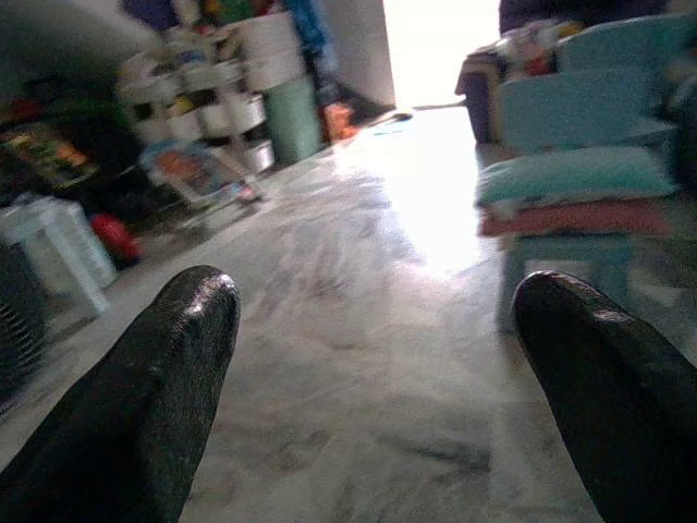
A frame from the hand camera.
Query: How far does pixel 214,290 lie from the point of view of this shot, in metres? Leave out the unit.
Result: 0.091
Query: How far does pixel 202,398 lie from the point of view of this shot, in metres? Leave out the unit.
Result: 0.080
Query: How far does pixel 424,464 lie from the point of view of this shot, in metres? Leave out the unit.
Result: 0.989
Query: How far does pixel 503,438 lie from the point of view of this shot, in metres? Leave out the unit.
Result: 1.011
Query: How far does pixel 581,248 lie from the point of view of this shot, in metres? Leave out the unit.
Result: 1.104
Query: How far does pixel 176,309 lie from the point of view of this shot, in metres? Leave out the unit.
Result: 0.078
